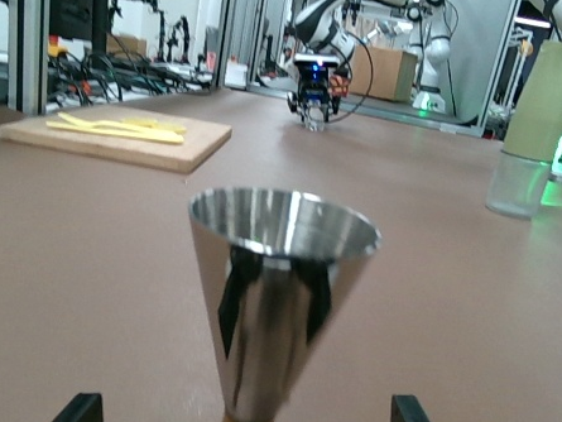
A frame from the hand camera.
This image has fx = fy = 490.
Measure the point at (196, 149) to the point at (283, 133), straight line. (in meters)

~0.442 m

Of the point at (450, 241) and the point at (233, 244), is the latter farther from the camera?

no

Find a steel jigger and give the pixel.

(275, 289)

